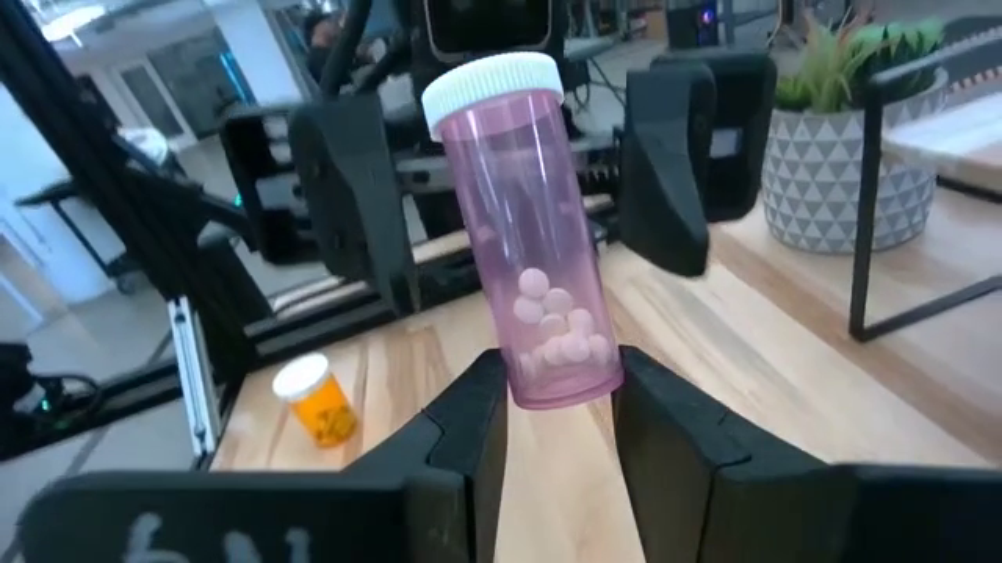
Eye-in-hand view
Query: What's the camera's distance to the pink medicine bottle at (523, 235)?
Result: 9.2 cm
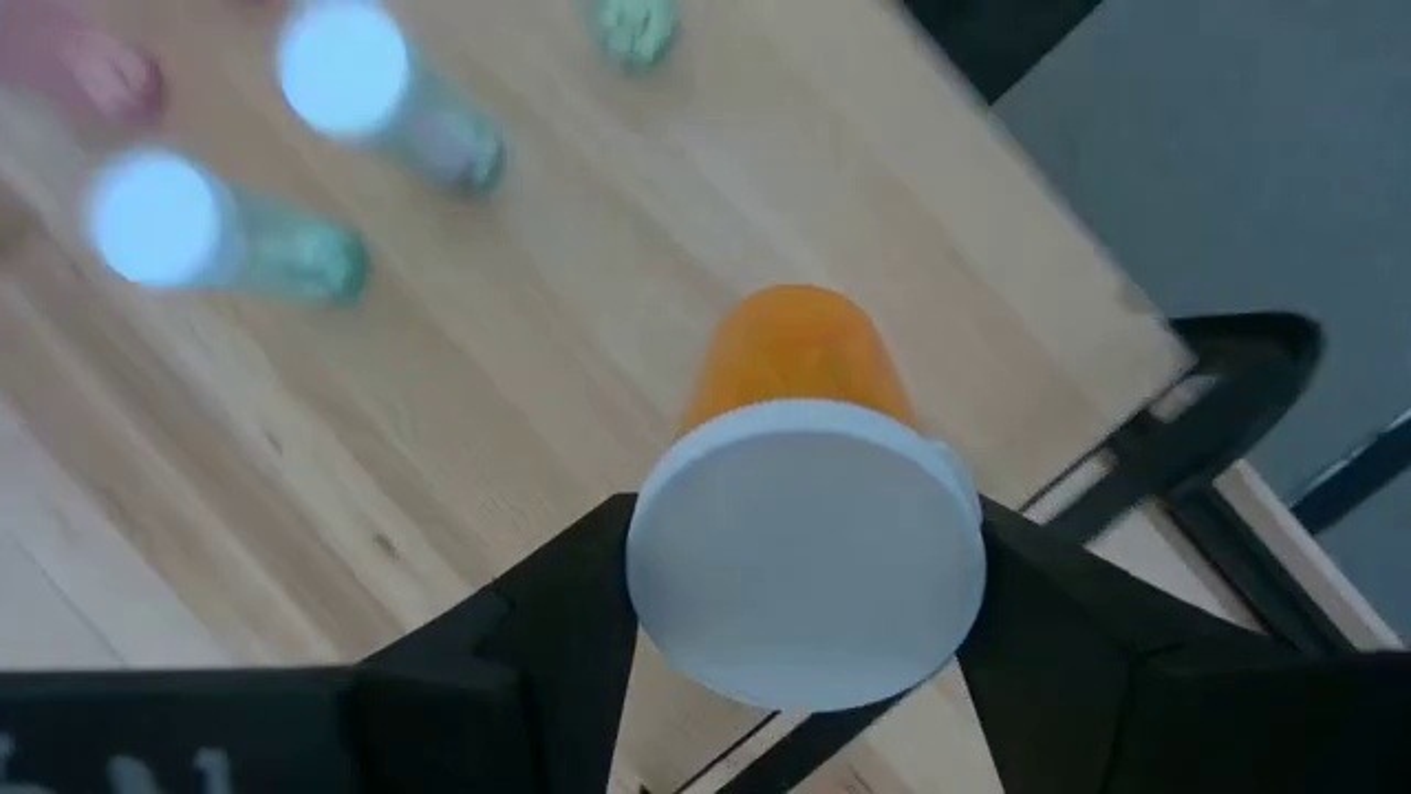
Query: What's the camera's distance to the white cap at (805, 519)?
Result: 8.6 cm
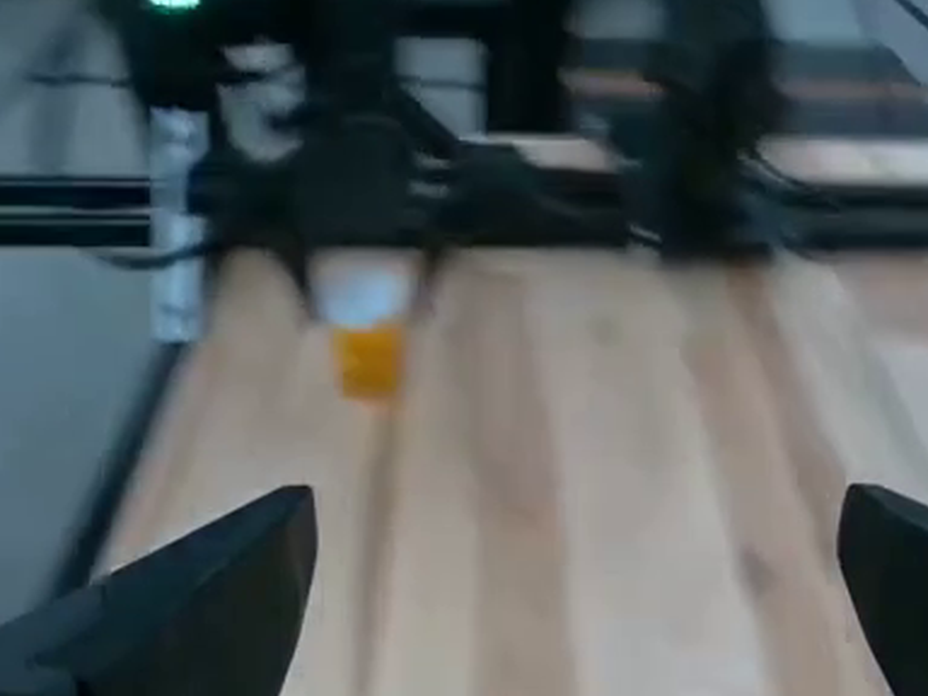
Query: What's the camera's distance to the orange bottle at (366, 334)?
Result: 45.3 cm
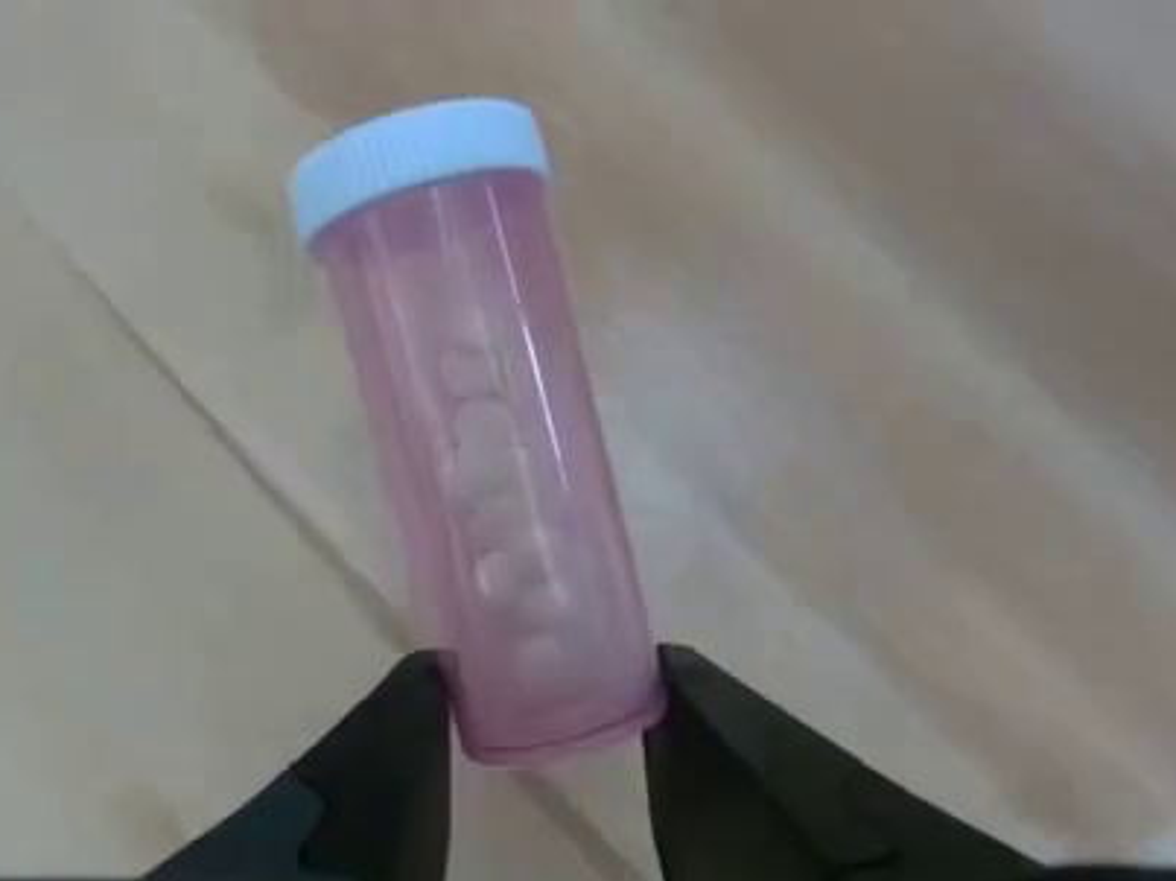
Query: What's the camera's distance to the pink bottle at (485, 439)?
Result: 9.5 cm
